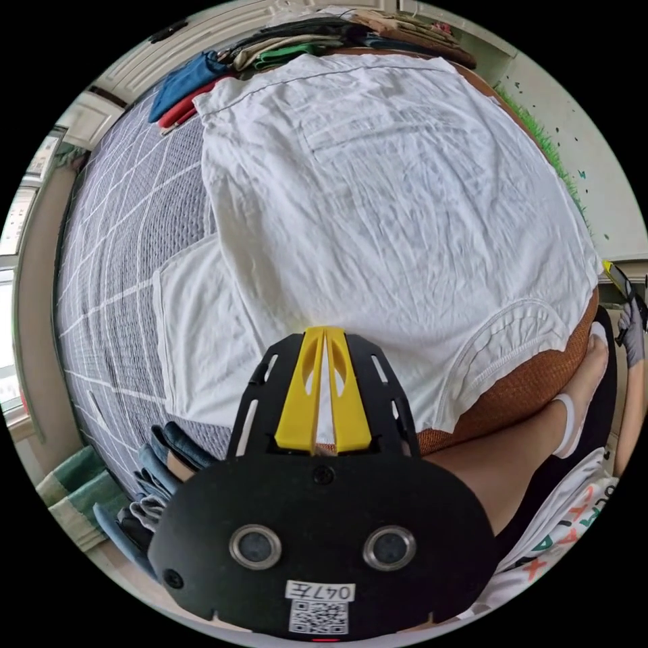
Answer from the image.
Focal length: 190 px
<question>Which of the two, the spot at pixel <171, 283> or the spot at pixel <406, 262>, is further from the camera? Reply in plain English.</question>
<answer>Probably the spot at pixel <171, 283>.</answer>
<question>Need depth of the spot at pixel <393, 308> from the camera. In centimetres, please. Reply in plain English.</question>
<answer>22.5 centimeters.</answer>
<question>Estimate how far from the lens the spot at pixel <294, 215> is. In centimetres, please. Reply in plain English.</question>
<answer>Approximately 22.9 centimeters.</answer>
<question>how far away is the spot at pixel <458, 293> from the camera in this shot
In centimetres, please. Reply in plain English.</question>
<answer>The depth is 21.4 centimeters.</answer>
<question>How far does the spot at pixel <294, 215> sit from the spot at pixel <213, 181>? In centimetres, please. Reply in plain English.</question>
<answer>~19.6 centimeters</answer>
